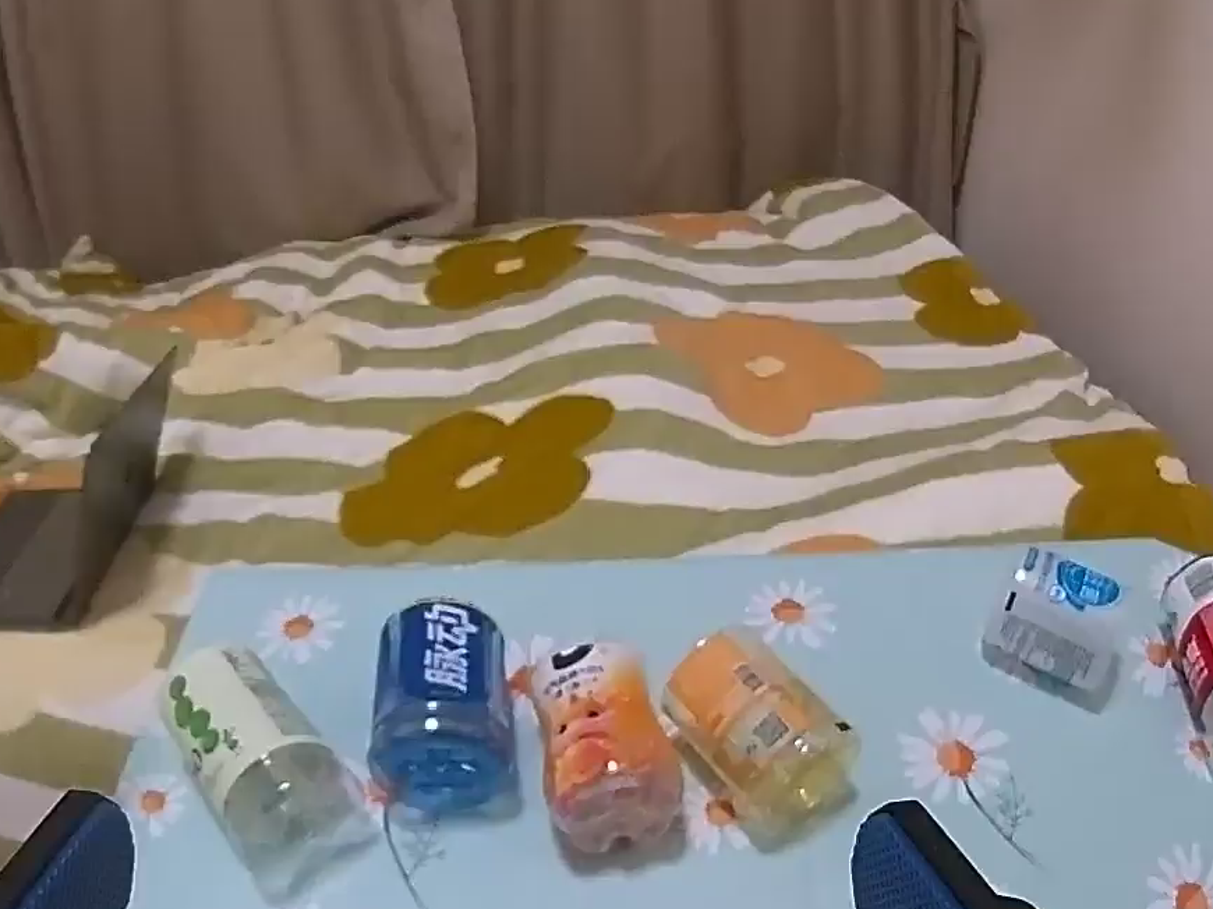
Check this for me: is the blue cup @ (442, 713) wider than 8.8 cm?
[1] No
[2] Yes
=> 1
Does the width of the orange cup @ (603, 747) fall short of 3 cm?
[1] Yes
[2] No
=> 2
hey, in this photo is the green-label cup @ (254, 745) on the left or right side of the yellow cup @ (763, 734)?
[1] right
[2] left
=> 2
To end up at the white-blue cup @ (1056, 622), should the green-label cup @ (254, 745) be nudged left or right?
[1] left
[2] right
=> 2
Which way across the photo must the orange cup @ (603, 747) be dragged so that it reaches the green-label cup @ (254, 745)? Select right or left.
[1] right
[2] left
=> 2
